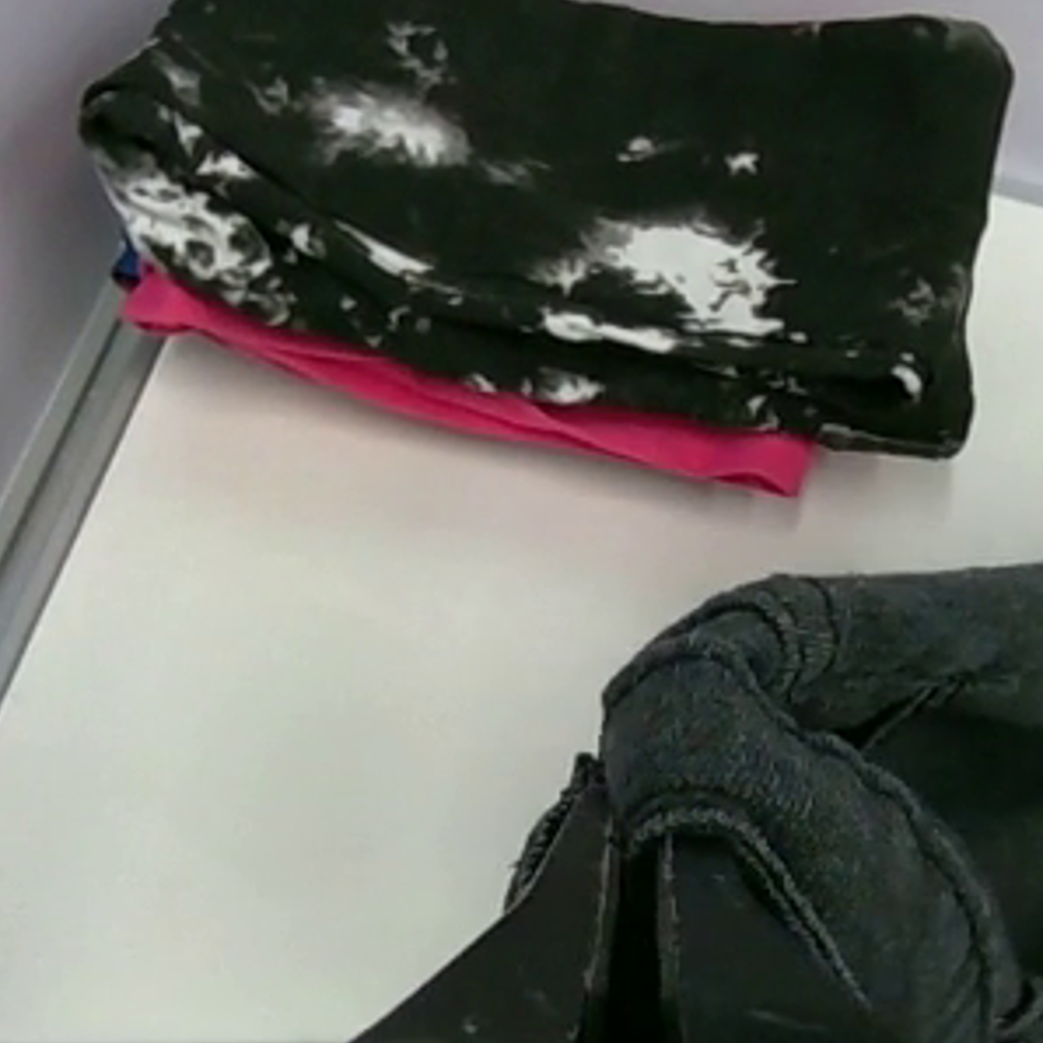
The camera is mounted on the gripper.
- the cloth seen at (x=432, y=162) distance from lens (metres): 0.585
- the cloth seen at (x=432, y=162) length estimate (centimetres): 34.3
